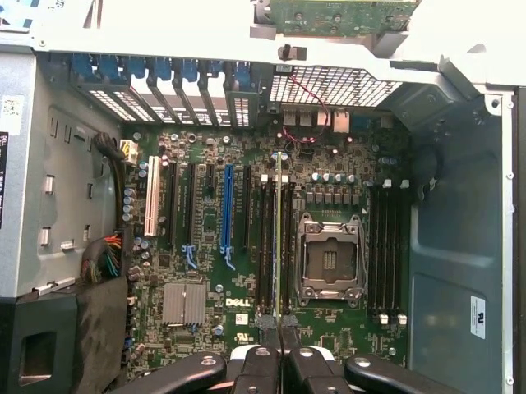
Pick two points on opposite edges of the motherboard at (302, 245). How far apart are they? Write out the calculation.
Real span ≈ 30.5 cm
Endpoints: (133, 251), (408, 242)
Span in pixels = sqrt((408 - 133)^2 + (251 - 242)^2) = 275 px
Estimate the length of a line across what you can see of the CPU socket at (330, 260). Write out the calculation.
Real span ≈ 8.4 cm
Endpoints: (330, 298), (331, 222)
Span in pixels = sqrt((331 - 330)^2 + (298 - 222)^2) = 76 px
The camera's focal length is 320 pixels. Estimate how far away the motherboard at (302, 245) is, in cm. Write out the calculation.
Distance = focal length * real span / span in pixels = 320 * 30.5 / 275 = 35.5 cm
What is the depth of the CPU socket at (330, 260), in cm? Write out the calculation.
Distance = focal length * real span / span in pixels = 320 * 8.4 / 76 = 35.4 cm
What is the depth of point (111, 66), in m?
0.246
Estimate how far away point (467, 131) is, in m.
0.274
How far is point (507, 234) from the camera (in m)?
0.220
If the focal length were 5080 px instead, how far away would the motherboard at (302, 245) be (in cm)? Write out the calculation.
Distance = focal length * real span / span in pixels = 5080 * 30.5 / 275 = 563.4 cm
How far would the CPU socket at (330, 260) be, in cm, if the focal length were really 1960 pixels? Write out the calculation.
Distance = focal length * real span / span in pixels = 1960 * 8.4 / 76 = 216.6 cm
